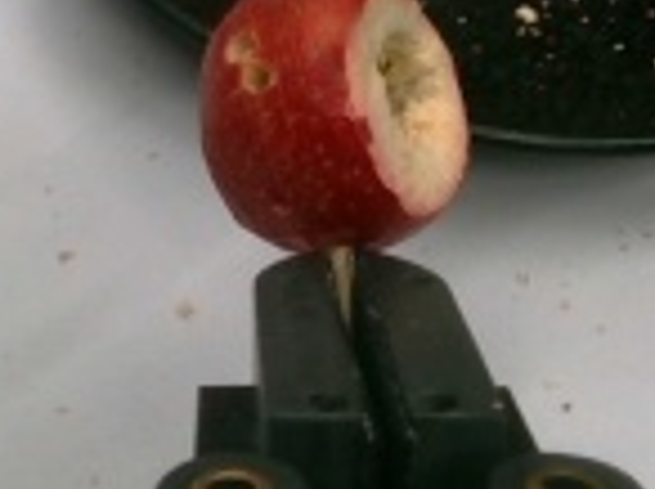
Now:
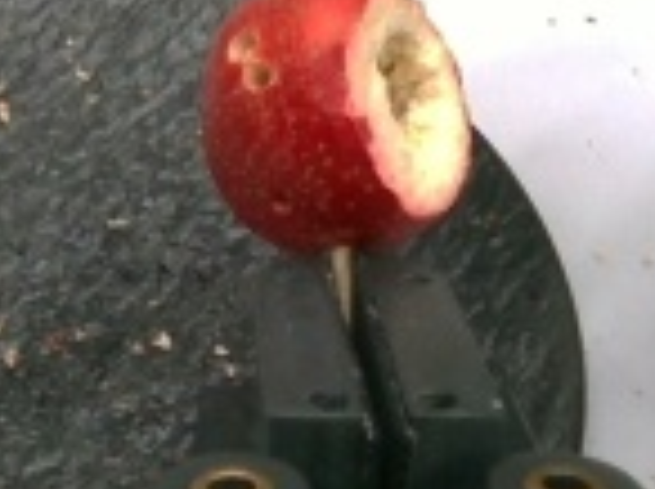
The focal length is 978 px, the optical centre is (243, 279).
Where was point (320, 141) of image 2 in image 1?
moved
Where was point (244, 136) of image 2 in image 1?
on the gripper
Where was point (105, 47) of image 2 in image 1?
out of view
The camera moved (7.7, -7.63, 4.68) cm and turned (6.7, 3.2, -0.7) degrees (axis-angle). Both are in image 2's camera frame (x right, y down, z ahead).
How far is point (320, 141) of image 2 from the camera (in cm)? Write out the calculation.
In image 1: it moved, so can't triangulate
Depth ≈ 9.2 cm
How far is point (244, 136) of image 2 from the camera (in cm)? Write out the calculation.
In image 1: it moves with the camera, so can't triangulate
Depth ≈ 9.5 cm
